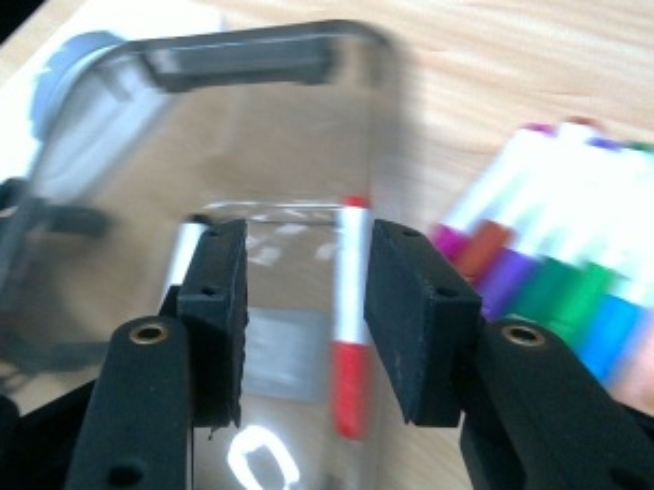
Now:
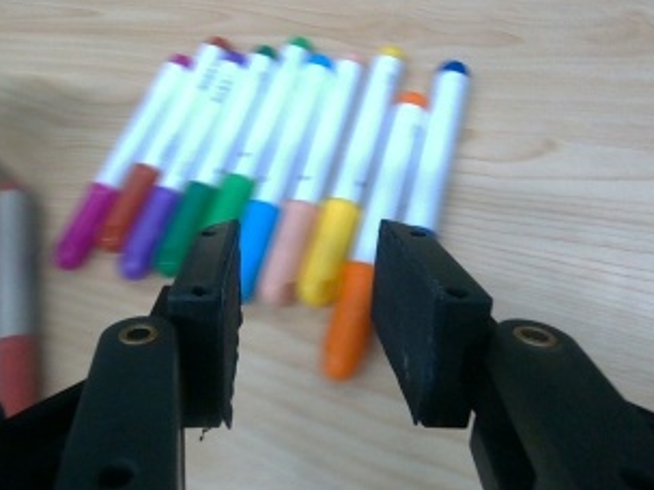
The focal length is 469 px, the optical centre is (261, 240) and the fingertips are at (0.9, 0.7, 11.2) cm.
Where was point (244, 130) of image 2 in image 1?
[610, 225]
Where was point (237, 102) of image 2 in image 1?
[604, 193]
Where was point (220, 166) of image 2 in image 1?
[582, 252]
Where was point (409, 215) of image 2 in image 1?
out of view
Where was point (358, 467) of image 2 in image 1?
out of view
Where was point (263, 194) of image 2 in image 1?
[624, 292]
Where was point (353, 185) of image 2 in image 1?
out of view
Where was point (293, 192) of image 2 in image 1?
out of view
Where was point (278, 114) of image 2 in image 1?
[650, 220]
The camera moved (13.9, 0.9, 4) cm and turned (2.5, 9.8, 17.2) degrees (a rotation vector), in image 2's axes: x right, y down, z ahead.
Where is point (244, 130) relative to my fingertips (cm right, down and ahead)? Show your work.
In image 1: (610, 225)
Lens distortion: small
With the camera's turn undone = (610, 225) rotated by (-2.5, -9.8, -17.2) degrees = (484, 165)
Disparity in x = 484 − 244 = 240 px
Pixels from centre = 484 − 261 = 223 px
Depth = (focal length × move right − pixels from centre × move ahead) / disparity = (469 × 13.9 − 223 × 4) / 240 = (6519.1 − 892) / 240 = 5627.1 / 240 = 23.4 cm
Right of the camera = (x − centre x) × depth / focal length = (244 − 261) × 23.4 / 469 = -0.8 cm
Down from the camera = (y − centre y) × depth / focal length = (130 − 240) × 23.4 / 469 = -5.5 cm
From the fingertips = (right, down, depth) − fingertips = (-0.8, -5.5, 23.4) − (0.9, 0.7, 11.2) = (-1.7, -6.2, 12.2) cm
Between the fingers? no
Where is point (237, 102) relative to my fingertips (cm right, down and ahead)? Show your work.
In image 1: (604, 193)
Lens distortion: small
With the camera's turn undone = (604, 193) rotated by (-2.5, -9.8, -17.2) degrees = (470, 139)
Disparity in x = 470 − 237 = 233 px
Pixels from centre = 470 − 261 = 209 px
Depth = (focal length × move right − pixels from centre × move ahead) / disparity = (469 × 13.9 − 209 × 4) / 233 = (6519.1 − 836) / 233 = 5683.1 / 233 = 24.4 cm
Right of the camera = (x − centre x) × depth / focal length = (237 − 261) × 24.4 / 469 = -1.2 cm
Down from the camera = (y − centre y) × depth / focal length = (102 − 240) × 24.4 / 469 = -7.2 cm
From the fingertips = (right, down, depth) − fingertips = (-1.2, -7.2, 24.4) − (0.9, 0.7, 11.2) = (-2.1, -7.9, 13.2) cm
Between the fingers? no
